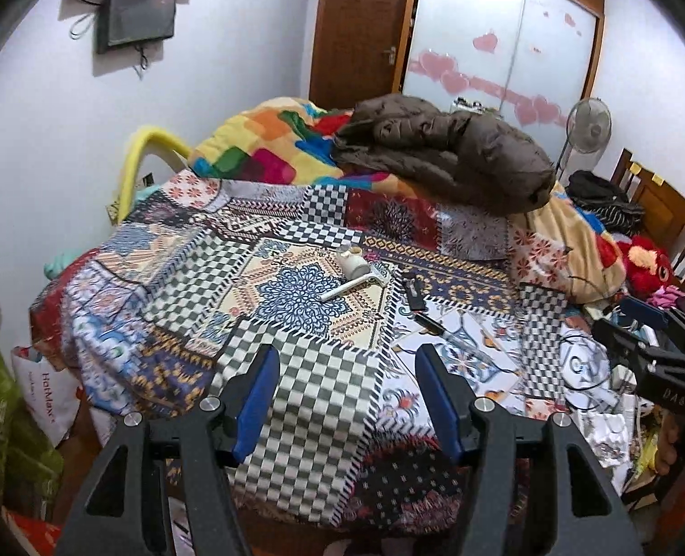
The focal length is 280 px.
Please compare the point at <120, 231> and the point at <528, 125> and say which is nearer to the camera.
the point at <120, 231>

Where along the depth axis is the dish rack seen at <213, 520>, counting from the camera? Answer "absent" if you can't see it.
absent

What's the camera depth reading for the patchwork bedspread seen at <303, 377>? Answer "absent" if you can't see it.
299 millimetres

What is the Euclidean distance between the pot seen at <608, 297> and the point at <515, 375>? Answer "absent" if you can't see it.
absent

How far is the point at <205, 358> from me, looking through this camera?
301 millimetres

